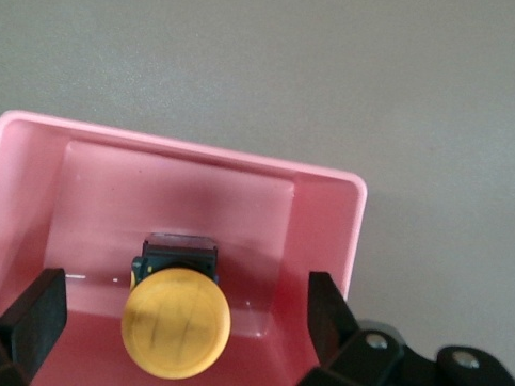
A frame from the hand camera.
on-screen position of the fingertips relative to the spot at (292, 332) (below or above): Above.
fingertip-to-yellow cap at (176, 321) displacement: Left 0.4 centimeters, down 0.4 centimeters, back 2.0 centimeters.
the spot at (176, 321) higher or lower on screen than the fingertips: Lower.
